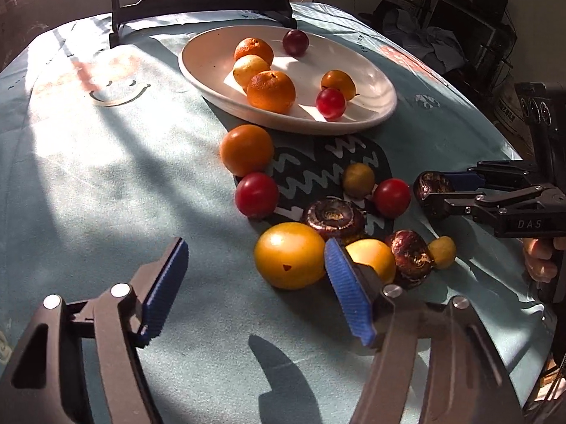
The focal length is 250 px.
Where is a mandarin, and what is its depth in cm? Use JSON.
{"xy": [270, 91], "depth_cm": 21.1}
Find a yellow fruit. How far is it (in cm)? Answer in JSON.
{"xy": [288, 254], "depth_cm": 12.2}
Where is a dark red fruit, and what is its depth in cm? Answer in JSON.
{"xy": [392, 197], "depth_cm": 17.0}
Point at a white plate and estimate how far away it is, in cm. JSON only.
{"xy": [206, 60], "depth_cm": 28.8}
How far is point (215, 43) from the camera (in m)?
0.306
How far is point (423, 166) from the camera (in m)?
0.228
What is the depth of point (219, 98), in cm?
19.5
